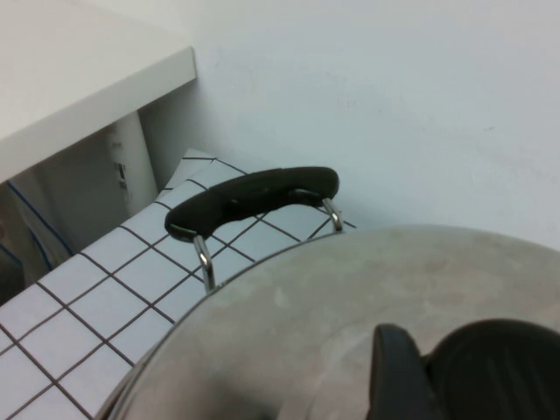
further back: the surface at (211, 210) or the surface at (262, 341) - the surface at (211, 210)
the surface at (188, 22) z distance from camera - 469 millimeters
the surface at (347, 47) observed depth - 378 millimeters
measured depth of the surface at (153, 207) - 446 millimeters
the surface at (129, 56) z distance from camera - 469 millimeters
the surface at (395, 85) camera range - 369 millimeters
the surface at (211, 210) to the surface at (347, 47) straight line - 197 millimeters
